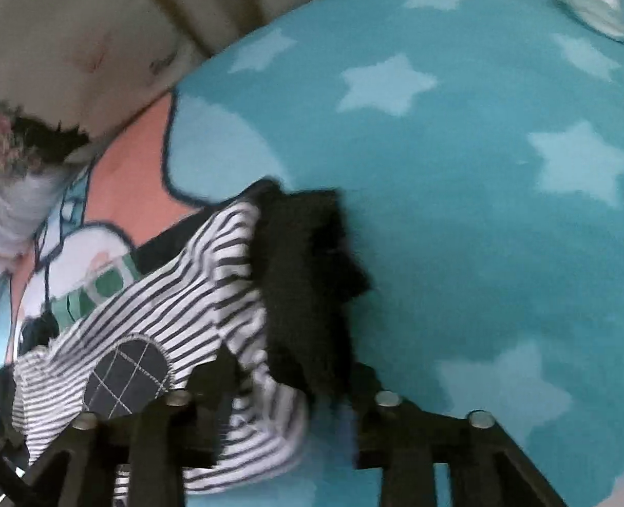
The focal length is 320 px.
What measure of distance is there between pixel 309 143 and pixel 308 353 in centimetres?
10.8

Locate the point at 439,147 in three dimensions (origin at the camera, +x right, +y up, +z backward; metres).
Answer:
(0.057, 0.046, -0.126)

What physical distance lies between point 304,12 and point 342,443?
293mm

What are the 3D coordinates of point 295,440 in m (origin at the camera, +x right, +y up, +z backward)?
(-0.005, -0.065, -0.096)

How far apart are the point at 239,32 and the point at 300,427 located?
1.091 ft

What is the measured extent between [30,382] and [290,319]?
0.889 feet

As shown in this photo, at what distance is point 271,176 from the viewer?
159 millimetres

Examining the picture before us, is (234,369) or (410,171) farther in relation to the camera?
(410,171)

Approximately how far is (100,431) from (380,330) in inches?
3.84

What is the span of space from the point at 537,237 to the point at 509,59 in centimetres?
10.4

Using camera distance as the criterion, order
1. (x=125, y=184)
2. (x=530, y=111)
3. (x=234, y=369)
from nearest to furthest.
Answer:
(x=234, y=369) → (x=530, y=111) → (x=125, y=184)

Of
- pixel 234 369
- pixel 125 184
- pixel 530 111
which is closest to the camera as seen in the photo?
pixel 234 369

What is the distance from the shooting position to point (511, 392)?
0.088m

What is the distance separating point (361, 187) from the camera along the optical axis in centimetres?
13.6

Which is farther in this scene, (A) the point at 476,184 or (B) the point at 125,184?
(B) the point at 125,184

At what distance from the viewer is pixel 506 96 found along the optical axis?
0.392 feet

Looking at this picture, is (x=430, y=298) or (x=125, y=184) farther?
(x=125, y=184)

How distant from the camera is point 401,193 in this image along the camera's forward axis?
12.7cm

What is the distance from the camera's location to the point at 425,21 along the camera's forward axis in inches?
6.11

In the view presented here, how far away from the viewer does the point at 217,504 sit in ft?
0.370

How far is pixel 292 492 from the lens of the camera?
10.5cm

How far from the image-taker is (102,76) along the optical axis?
0.197m

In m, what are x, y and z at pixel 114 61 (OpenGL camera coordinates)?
(-0.165, 0.166, -0.195)
